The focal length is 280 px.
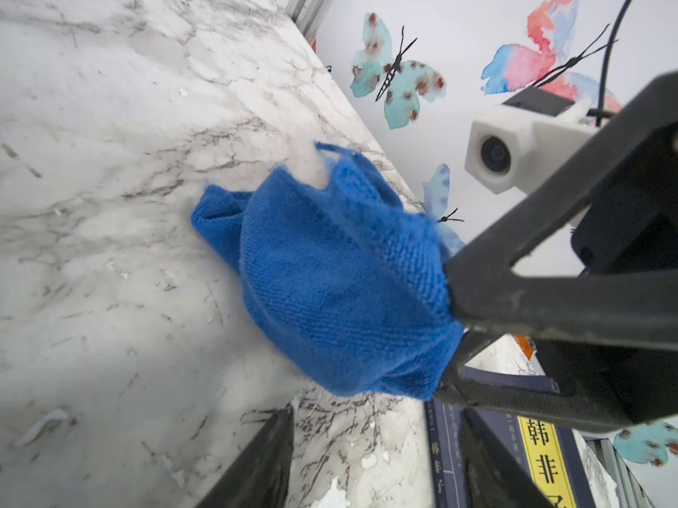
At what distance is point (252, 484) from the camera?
67mm

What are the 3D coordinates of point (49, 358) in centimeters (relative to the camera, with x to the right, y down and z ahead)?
(-9.1, 3.1, 10.0)

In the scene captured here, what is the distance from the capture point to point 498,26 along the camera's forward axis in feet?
1.03

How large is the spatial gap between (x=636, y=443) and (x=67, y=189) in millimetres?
616

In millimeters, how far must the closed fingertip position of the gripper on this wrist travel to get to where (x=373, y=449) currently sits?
74

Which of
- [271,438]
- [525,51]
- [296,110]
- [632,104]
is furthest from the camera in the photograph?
[525,51]

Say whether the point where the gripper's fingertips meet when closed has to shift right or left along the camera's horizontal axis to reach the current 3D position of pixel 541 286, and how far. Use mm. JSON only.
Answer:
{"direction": "right", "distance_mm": 28}

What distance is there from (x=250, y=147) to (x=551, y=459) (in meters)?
0.30

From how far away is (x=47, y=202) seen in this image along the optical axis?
4.78 inches

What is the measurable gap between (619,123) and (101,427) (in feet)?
0.54

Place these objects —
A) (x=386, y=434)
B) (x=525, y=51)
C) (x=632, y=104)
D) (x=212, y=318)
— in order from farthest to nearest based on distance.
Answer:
(x=525, y=51) → (x=386, y=434) → (x=212, y=318) → (x=632, y=104)

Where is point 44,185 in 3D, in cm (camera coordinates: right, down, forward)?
(-11.3, -2.5, 12.4)

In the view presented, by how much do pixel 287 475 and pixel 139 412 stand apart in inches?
2.18

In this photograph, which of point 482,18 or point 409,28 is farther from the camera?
point 409,28

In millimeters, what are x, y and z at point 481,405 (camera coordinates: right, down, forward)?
(56, 55, 105)

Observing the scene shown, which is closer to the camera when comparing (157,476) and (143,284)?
(157,476)

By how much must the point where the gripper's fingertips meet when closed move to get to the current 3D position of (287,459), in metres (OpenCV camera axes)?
(-0.027, 0.012, 0.002)

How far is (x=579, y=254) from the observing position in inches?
3.55

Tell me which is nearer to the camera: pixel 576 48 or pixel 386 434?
pixel 386 434

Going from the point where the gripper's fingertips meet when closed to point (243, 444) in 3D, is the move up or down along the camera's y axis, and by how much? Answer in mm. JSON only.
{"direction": "down", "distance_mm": 20}

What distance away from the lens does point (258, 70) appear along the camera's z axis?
0.26m

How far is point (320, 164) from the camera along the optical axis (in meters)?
0.25

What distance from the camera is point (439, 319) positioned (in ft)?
0.20

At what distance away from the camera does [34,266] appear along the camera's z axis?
11.0 centimetres

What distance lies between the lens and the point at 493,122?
124 millimetres

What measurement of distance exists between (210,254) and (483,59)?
1.203ft
